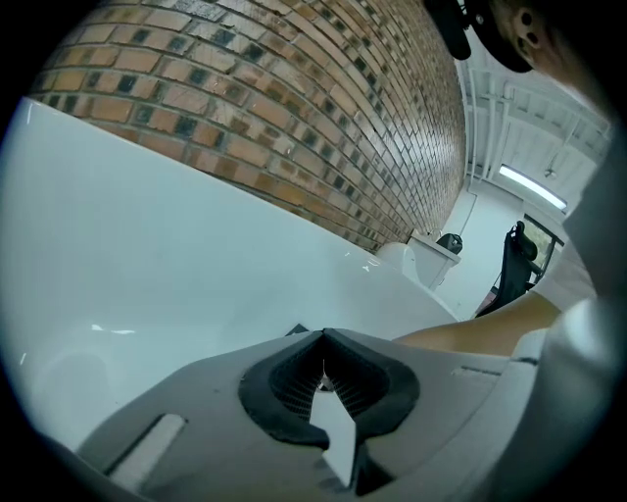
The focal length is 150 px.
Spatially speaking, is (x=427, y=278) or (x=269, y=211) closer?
(x=269, y=211)

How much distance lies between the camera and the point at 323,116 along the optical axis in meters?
0.35

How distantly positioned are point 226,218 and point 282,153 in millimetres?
231

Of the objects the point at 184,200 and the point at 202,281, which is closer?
the point at 184,200

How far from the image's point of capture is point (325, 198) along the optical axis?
0.53 m

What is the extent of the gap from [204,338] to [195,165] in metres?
0.44

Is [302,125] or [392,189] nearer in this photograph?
[302,125]

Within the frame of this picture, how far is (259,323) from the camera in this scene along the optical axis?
1.432 ft

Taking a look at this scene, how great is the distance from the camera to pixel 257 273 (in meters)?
0.41

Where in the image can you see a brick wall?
(294, 108)

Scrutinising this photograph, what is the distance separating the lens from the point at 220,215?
29.9 cm

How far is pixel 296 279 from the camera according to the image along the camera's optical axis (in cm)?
50.2

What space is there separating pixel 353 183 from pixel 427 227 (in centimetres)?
153.9

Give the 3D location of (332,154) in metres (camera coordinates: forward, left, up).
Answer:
(0.441, -0.055, 0.324)

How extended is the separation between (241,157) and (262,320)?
48.3 centimetres

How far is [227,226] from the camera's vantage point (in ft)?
1.05

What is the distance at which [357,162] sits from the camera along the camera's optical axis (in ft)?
1.67

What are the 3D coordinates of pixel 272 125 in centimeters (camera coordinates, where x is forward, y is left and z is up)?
(30.3, 11.1, 32.4)
